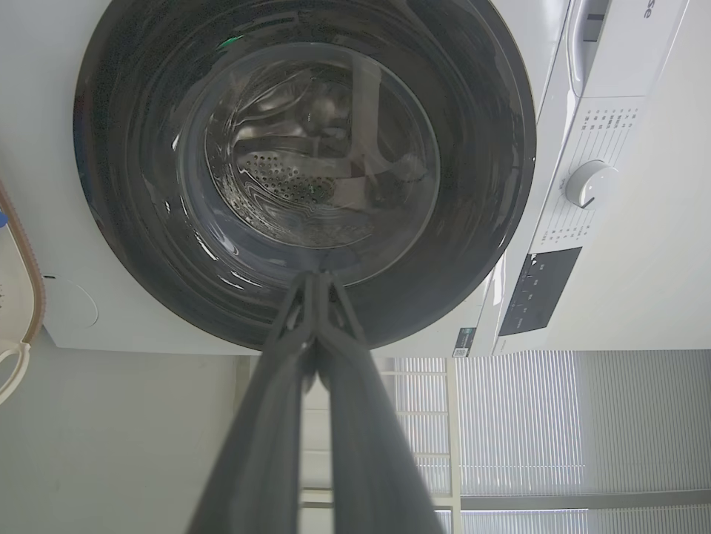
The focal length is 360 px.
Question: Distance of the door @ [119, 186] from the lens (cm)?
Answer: about 38.3 centimeters

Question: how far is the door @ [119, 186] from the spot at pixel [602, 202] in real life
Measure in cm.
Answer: about 57.4 centimeters

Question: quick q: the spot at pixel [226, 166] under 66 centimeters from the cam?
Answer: yes

